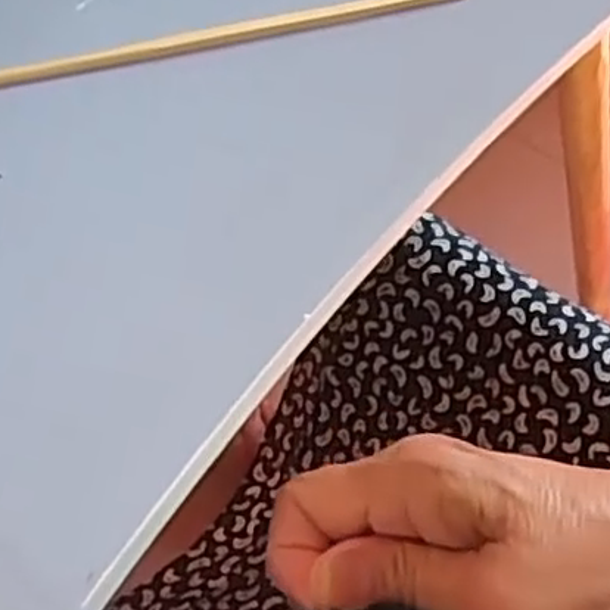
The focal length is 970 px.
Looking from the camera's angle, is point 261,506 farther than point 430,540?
Yes

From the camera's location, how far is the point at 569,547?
10.63 inches

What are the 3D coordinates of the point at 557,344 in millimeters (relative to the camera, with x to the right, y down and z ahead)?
(133, 20, 517)

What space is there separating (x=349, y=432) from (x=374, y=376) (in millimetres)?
37

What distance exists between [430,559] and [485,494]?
0.084 feet

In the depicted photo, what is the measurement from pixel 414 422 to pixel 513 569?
293 mm

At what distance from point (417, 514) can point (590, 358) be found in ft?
0.834

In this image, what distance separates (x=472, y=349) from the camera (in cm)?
54.2

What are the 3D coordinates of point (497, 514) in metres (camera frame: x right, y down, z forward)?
(0.053, 0.058, 0.276)

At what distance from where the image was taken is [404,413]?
22.28 inches

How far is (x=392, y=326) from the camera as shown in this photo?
0.575 meters

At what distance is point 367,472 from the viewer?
294 millimetres

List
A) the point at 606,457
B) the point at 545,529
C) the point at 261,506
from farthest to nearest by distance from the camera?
1. the point at 261,506
2. the point at 606,457
3. the point at 545,529

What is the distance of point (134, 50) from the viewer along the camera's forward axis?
366 millimetres

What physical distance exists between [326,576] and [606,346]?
277 mm

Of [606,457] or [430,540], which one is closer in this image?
[430,540]

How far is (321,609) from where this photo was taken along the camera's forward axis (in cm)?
28.6

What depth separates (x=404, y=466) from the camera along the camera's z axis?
287 millimetres

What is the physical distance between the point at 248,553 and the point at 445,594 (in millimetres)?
333

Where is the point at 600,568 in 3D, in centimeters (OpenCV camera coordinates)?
(8.0, 7.1, 27.0)

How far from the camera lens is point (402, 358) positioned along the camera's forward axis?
0.570 meters

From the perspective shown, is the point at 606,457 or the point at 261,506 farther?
the point at 261,506

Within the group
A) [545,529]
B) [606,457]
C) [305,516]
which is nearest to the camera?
[545,529]
